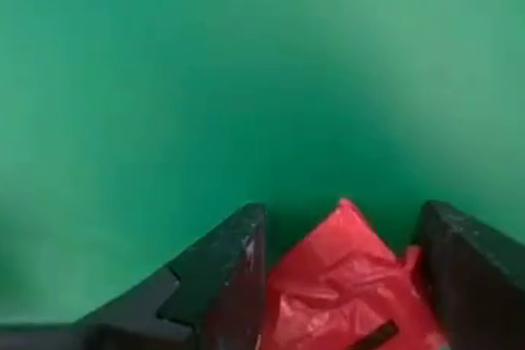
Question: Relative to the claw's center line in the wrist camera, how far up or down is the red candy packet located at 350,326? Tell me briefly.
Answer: A correction of 1.4 cm down.

